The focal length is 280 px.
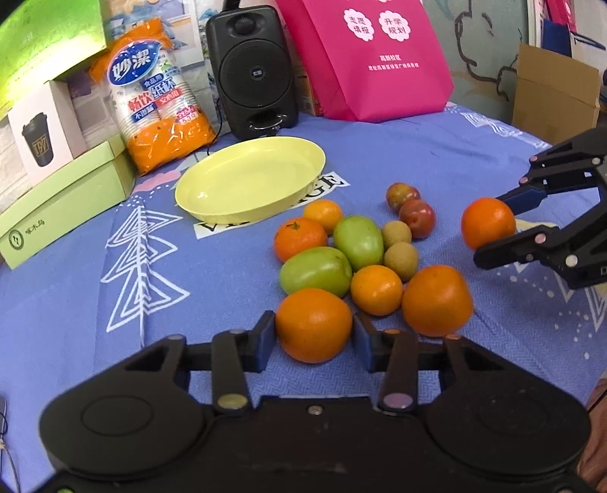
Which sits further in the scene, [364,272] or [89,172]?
[89,172]

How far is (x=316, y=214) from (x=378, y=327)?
0.110m

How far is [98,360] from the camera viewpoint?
15.6 cm

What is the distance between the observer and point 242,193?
310 millimetres

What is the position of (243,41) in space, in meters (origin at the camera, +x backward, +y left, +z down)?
(-0.340, 0.109, -0.322)

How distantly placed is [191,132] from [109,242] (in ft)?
0.766

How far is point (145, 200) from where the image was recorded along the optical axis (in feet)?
1.097

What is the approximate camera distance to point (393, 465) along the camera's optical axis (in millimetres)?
40

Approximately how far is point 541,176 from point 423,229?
0.104 meters

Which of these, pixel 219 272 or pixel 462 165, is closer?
pixel 219 272

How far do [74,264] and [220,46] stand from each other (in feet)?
1.203

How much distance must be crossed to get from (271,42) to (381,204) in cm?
32.6

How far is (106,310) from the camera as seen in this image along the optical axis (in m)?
0.193

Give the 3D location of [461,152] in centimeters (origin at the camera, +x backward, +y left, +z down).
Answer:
(-34.0, -20.8, -13.6)

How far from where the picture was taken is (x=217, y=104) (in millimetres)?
484

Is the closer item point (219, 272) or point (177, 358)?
point (177, 358)

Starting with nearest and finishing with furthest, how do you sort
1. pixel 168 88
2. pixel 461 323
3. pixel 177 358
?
pixel 177 358, pixel 461 323, pixel 168 88

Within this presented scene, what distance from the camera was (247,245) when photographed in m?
0.242

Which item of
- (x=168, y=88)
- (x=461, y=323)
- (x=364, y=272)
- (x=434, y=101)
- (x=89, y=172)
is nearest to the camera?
(x=461, y=323)

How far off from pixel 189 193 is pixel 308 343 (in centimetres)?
26.2

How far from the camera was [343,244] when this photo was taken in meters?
0.195

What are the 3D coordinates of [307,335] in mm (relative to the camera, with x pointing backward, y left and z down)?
(-132, 3, 41)

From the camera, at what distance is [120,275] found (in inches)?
8.82
